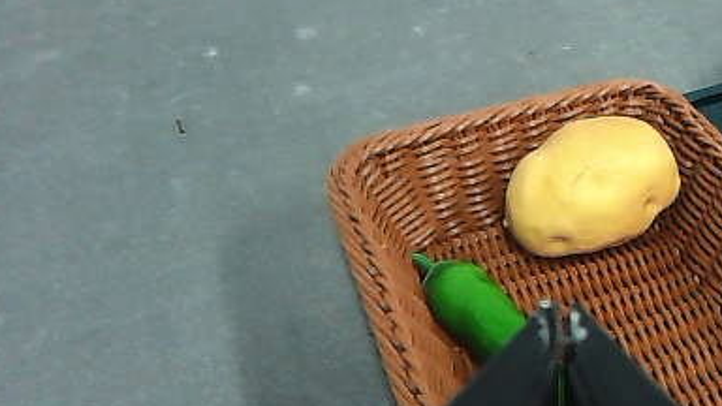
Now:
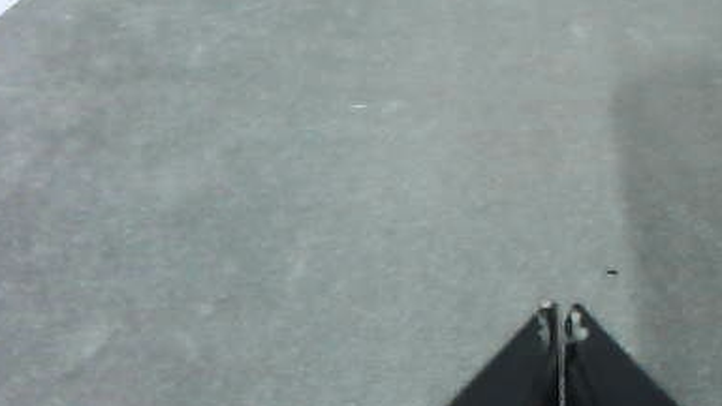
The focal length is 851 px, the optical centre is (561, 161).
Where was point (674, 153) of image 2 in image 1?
[280, 310]
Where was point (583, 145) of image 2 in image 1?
[197, 321]
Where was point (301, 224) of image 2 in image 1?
out of view
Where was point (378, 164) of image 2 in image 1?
out of view
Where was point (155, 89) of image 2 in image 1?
out of view
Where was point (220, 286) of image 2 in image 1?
out of view
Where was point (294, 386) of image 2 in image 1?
out of view
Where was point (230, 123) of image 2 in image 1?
out of view
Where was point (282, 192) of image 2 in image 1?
out of view
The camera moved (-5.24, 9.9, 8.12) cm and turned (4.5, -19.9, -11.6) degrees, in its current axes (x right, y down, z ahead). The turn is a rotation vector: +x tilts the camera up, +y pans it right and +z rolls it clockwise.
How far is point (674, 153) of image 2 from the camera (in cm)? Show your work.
Same point in image 1: (280, 310)
Lens distortion: small
Corrected for the turn = (280, 310) rotated by (-4.5, 19.9, 11.6) degrees = (552, 341)
Shift in y = 341 − 153 = 188 px
Pixels from centre = 341 − 161 = 180 px
Depth = (focal length × move down − pixels from centre × move ahead) ÷ shift = (851 × 9.9 − 180 × 8.12) ÷ 188 = (8424.9 − 1461.6) ÷ 188 = 6963.3 ÷ 188 = 37.0 cm
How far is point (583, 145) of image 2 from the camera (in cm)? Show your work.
Same point in image 1: (197, 321)
Lens distortion: small
Corrected for the turn = (197, 321) rotated by (-4.5, 19.9, 11.6) degrees = (479, 332)
Shift in y = 332 − 145 = 187 px
Pixels from centre = 332 − 161 = 171 px
Depth = (focal length × move down − pixels from centre × move ahead) ÷ shift = (851 × 9.9 − 171 × 8.12) ÷ 187 = (8424.9 − 1388.52) ÷ 187 = 7036.38 ÷ 187 = 37.6 cm
